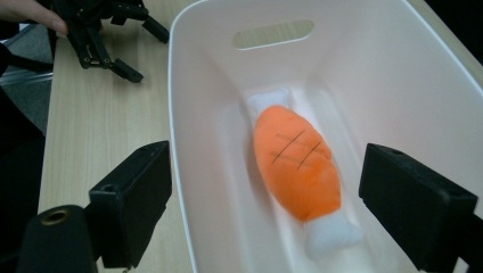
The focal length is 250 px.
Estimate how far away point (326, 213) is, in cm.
22.2
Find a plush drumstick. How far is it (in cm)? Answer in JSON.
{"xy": [297, 167], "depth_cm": 23.1}
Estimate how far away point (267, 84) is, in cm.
31.9
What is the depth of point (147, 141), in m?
0.315
